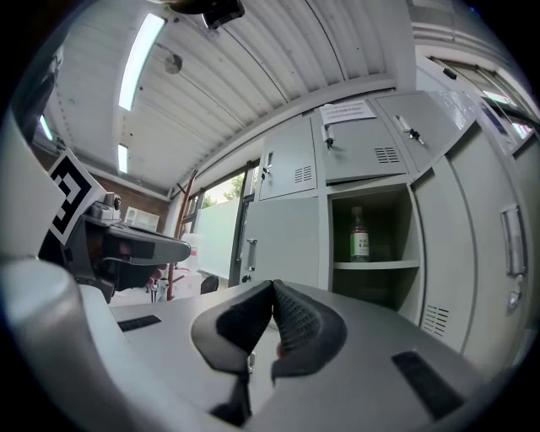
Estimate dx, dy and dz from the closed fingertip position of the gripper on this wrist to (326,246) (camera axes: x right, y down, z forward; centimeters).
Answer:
(16.1, 2.9, 24.0)

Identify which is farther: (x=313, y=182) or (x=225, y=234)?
(x=225, y=234)

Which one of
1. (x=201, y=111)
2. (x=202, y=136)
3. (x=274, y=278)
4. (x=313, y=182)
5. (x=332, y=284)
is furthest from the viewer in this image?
(x=202, y=136)

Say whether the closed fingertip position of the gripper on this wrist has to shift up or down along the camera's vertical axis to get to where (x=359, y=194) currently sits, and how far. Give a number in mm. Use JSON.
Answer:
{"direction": "up", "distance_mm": 126}

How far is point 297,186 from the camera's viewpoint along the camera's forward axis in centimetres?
46.7

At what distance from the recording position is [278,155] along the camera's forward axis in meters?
0.58

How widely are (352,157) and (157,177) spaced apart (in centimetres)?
462.1

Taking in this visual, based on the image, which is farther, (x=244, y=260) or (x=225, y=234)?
(x=225, y=234)

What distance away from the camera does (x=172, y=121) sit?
1.43 meters

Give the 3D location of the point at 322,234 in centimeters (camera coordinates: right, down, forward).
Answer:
(14.7, 5.0, 36.3)

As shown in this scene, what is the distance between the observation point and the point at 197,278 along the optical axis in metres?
1.39

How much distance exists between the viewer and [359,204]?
0.42m

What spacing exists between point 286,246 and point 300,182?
0.789 feet

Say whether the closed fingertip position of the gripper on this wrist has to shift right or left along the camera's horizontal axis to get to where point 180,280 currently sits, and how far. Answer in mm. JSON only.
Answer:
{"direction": "left", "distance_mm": 1052}

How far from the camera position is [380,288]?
0.48m

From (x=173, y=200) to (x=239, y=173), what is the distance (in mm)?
2972

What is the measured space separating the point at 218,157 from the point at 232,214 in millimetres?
1096

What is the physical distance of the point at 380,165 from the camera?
0.30 meters

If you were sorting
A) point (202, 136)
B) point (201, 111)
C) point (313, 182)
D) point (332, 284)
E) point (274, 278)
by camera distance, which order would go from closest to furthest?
point (332, 284) < point (274, 278) < point (313, 182) < point (201, 111) < point (202, 136)

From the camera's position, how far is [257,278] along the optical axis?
39.9 centimetres

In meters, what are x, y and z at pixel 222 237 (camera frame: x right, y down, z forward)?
(-0.850, 0.325, 2.048)

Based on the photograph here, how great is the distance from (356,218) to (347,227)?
0.234 feet

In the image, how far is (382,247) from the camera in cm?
52.1

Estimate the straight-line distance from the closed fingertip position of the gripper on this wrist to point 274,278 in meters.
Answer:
0.30

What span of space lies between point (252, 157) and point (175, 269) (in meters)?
1.91

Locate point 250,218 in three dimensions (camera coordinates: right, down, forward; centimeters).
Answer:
(-8.6, 0.0, 47.5)

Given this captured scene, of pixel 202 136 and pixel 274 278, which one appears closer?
pixel 274 278
